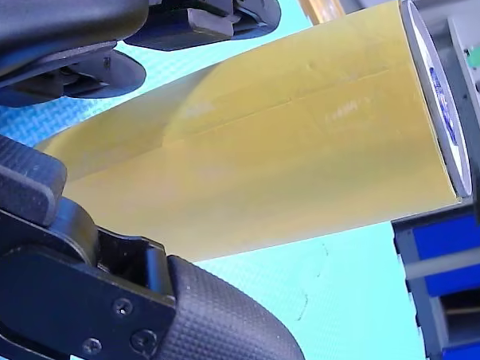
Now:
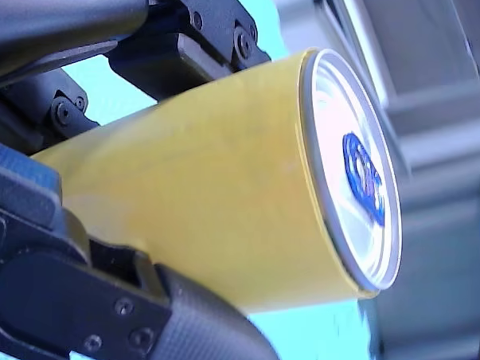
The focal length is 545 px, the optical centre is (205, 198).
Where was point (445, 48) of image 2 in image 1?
out of view
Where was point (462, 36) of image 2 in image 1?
out of view
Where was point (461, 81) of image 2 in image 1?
out of view
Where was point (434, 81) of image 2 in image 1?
out of view
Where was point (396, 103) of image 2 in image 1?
out of view
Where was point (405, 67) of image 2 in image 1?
out of view
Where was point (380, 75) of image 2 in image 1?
out of view
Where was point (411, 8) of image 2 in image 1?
out of view
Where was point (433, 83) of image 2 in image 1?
out of view
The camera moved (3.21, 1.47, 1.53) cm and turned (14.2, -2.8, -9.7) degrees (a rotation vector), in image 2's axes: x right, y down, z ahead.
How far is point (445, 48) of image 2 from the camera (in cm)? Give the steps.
In image 1: out of view, so can't triangulate
Depth ≈ 206.9 cm
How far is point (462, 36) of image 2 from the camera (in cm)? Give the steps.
In image 1: out of view, so can't triangulate
Depth ≈ 200.4 cm
